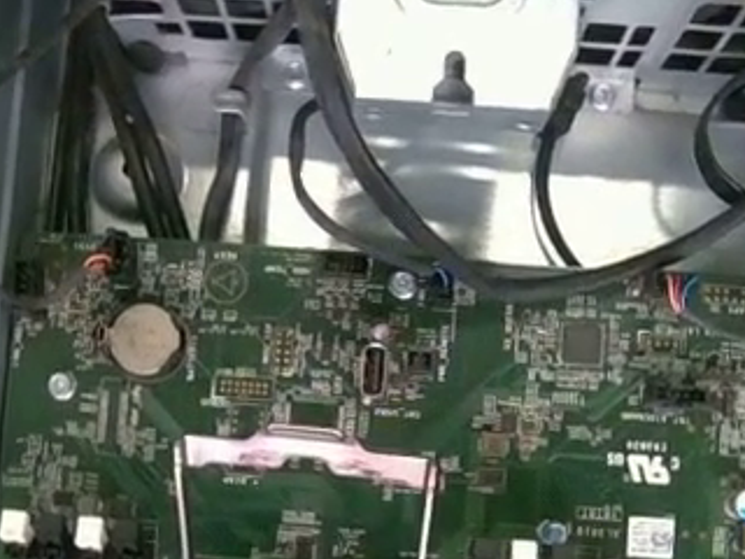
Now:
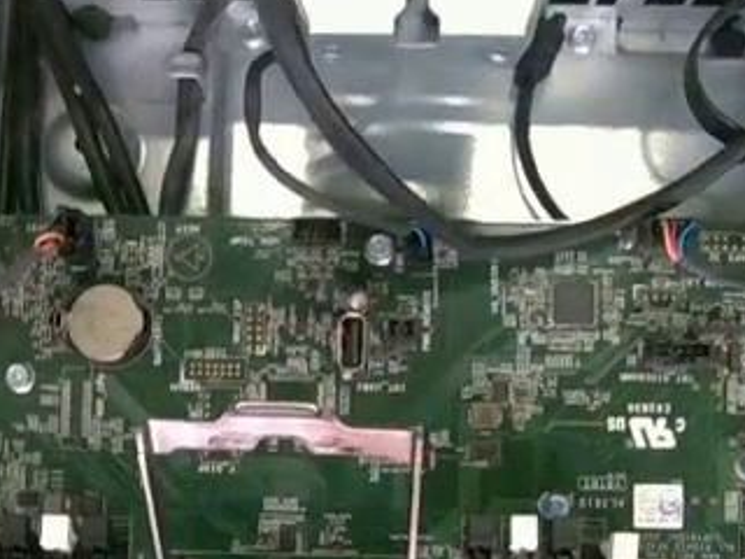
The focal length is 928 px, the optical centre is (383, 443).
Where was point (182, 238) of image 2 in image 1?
[220, 264]
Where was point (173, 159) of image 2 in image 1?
[214, 188]
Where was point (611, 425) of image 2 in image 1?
[610, 459]
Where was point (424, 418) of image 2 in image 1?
[437, 443]
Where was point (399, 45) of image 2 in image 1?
[435, 111]
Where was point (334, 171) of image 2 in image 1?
[363, 207]
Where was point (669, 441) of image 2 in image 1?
[664, 478]
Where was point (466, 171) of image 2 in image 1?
[487, 214]
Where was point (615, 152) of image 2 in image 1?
[627, 203]
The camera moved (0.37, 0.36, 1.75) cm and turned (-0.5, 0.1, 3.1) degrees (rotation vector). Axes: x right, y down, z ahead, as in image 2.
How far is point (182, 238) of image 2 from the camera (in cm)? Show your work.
In image 1: (220, 264)
Lens distortion: small
With the camera's turn undone = (220, 264) rotated by (0.5, -0.1, -3.1) degrees = (208, 265)
Parallax in y = 265 - 238 = 27 px
Pixels from centre = 265 - 443 = -178 px
Depth = (focal length * move down - pixels from centre * move ahead) / parallax = (928 * 0.36 - (-178) * 1.75) / 27 = (334.08 - (-311.5)) / 27 = 645.58 / 27 = 23.9 cm
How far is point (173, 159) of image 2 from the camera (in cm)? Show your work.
In image 1: (214, 188)
Lens distortion: small
With the camera's turn undone = (214, 188) rotated by (0.5, -0.1, -3.1) degrees = (198, 189)
Parallax in y = 189 - 159 = 30 px
Pixels from centre = 189 - 443 = -254 px
Depth = (focal length * move down - pixels from centre * move ahead) / parallax = (928 * 0.36 - (-254) * 1.75) / 30 = (334.08 - (-444.5)) / 30 = 778.58 / 30 = 26.0 cm
